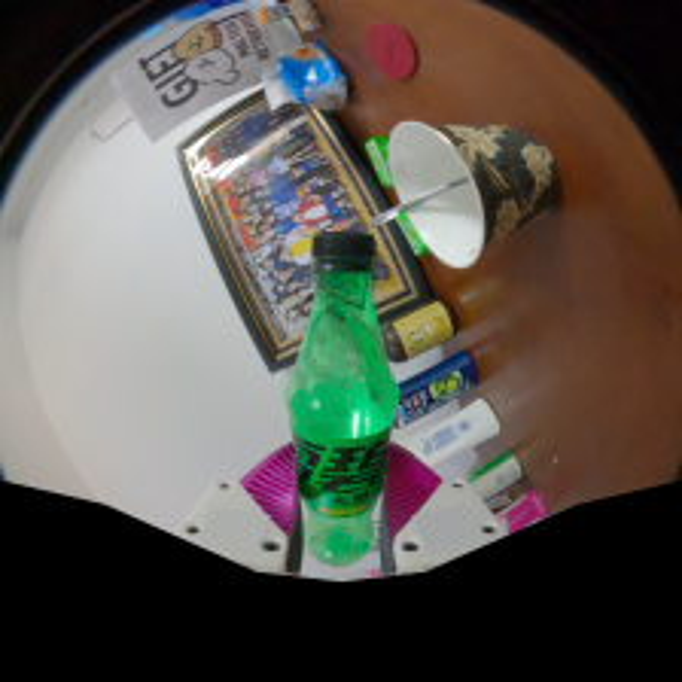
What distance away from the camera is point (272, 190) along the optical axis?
17.86 inches

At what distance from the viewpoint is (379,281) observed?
0.48 m

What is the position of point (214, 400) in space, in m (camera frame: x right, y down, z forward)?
(-0.315, 0.150, 0.598)

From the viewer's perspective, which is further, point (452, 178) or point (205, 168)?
point (205, 168)

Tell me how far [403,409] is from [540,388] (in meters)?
0.23

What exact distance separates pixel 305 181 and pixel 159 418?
71.5cm

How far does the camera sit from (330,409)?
0.10 metres

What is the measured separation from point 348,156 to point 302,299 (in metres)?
0.29

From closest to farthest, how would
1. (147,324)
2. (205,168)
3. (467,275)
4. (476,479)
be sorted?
(467,275)
(476,479)
(205,168)
(147,324)

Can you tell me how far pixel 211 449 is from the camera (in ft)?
2.05

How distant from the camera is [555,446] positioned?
220 millimetres

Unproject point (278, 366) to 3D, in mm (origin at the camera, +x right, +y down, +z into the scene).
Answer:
(-127, 54, 526)

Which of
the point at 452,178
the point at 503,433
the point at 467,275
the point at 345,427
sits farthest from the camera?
the point at 503,433

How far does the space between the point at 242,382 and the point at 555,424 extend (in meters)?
0.61

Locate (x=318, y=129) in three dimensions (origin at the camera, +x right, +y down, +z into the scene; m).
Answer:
(-0.047, -0.425, 0.409)

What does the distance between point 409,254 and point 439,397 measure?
0.836 ft

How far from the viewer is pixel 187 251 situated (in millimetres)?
525

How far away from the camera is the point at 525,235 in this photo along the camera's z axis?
0.558 feet

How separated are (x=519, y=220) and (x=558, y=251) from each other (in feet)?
0.22

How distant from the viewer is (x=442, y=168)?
145 millimetres

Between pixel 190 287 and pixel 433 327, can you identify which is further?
pixel 190 287

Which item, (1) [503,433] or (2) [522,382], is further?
(1) [503,433]

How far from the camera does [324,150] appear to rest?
422 mm
